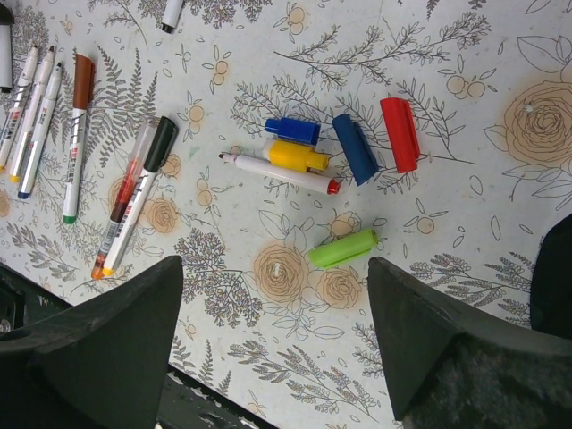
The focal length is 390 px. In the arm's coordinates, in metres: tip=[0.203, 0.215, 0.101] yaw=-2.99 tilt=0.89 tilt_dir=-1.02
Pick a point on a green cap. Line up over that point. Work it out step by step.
Green cap: at (342, 248)
Going straight down, the gripper lands at: (344, 236)
Error right in the image ~ 0.000 m
Error up in the image ~ -0.007 m
Image right, in the arm's axes = (cos(yaw), sin(yaw)) = (cos(-2.99), sin(-2.99)) = (-0.989, -0.151)
Image up, in the arm's axes = (-sin(yaw), cos(yaw)) = (0.151, -0.989)
Move = error right * image right + error up * image up = 0.000 * (-0.989, -0.151) + (-0.007) * (0.151, -0.989) = (-0.001, 0.007) m
New position = tip + move = (0.203, 0.215) + (-0.001, 0.007) = (0.202, 0.222) m
Length of the move = sqrt((-0.001)**2 + 0.007**2) = 0.007 m
Lined up already (within 0.02 m)? 0.007 < 0.02, so yes
